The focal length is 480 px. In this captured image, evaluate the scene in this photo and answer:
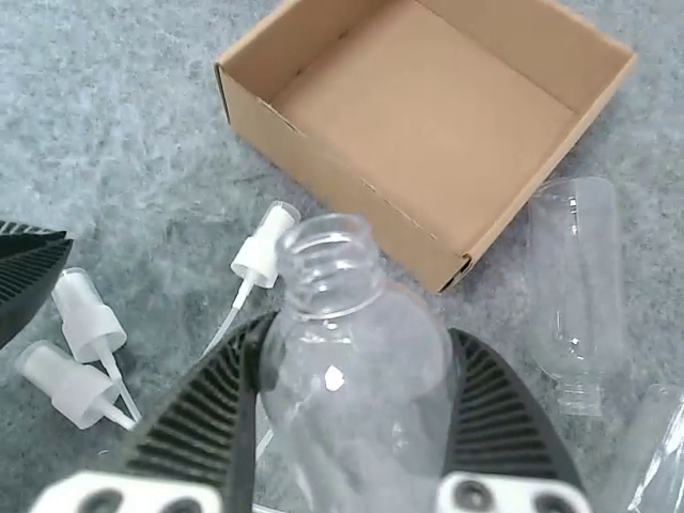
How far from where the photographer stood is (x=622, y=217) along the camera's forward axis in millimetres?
280

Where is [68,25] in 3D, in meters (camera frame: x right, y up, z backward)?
(-0.176, 0.145, -0.300)

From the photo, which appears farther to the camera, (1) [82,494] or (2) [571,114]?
(2) [571,114]

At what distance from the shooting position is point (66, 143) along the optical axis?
269 mm

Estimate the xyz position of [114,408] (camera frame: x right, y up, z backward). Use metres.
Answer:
(-0.108, -0.069, -0.220)

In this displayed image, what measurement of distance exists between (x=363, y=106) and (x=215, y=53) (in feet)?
0.322

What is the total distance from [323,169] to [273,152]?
3.9 centimetres

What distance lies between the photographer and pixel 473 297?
0.255 meters

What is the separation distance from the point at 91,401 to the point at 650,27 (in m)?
0.415

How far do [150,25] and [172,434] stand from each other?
0.297m

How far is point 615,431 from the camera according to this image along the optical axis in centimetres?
23.8

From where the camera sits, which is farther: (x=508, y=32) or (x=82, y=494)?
(x=508, y=32)

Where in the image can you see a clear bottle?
[347, 342]

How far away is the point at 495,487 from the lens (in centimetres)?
7.7

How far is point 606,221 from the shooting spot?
0.276 meters

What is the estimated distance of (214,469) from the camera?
8.3 cm

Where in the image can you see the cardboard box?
(428, 119)

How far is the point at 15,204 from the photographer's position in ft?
0.832

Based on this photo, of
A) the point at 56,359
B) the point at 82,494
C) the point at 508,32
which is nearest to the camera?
the point at 82,494
